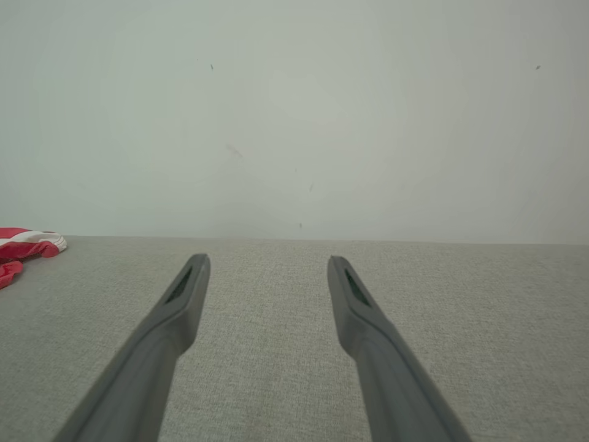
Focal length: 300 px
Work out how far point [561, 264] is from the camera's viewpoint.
In this image, the depth of point [561, 264] is roughly 325 millimeters.
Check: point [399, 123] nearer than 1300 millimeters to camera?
Yes.
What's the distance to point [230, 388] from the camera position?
In camera coordinates, point [230, 388] has a depth of 195 millimeters.
